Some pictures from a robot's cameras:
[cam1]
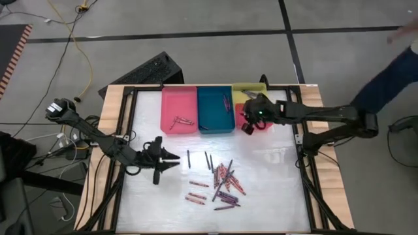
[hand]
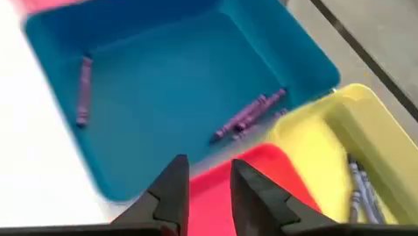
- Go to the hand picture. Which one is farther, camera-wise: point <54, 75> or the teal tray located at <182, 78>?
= teal tray located at <182, 78>
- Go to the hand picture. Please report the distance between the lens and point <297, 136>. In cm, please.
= 32.8
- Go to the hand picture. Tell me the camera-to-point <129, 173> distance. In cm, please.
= 26.3
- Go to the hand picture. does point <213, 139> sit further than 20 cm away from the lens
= yes
